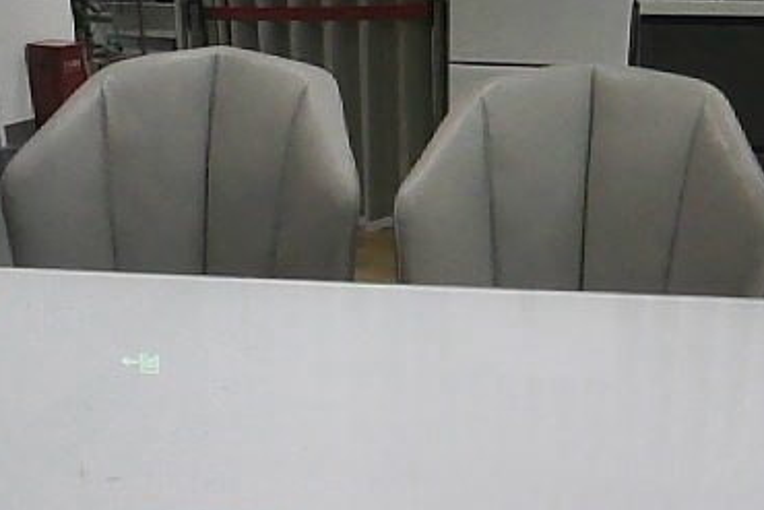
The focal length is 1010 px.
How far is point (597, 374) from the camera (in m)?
0.74
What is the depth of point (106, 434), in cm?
63.0
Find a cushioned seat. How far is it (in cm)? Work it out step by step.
Location: (205, 160)
Opposite edges: (16, 153), (354, 166)
Size in the image = √((354 - 16)² + (166 - 153)²) = 338 px
Real size ≈ 44.5 cm
Distance = focal length × real size / size in the image = 1010 × 44.5 / 338 = 133.0 cm
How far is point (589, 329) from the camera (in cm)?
82.9
